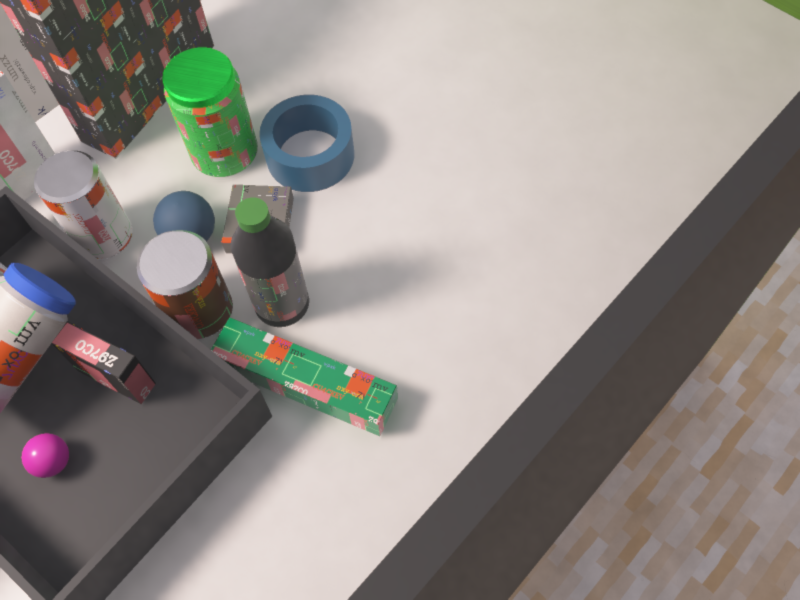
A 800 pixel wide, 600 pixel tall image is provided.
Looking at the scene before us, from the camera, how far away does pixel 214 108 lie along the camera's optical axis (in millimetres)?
899

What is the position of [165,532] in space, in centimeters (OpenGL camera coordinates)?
(-22.6, -22.4, -81.2)

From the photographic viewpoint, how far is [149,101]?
102.9cm

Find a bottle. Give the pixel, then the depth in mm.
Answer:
(269, 265), 798 mm

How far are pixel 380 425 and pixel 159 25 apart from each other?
1.763 feet

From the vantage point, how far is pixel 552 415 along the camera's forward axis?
379mm

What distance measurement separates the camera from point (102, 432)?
0.859 m

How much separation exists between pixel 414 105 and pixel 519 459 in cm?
74.6

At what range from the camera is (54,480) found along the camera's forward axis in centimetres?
83.7

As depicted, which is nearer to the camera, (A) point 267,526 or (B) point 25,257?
(A) point 267,526

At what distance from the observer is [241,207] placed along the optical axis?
0.767 m

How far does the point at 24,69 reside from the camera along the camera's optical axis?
4.493ft

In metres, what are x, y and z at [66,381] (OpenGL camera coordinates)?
(-0.350, -0.086, -0.886)

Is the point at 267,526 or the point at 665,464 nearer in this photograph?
the point at 267,526

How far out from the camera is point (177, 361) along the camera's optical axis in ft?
2.929

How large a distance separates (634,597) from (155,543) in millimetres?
1099

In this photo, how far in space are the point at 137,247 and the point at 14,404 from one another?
21.5cm

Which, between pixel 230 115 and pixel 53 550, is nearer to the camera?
pixel 53 550

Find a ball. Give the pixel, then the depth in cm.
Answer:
(184, 214), 90.6 cm
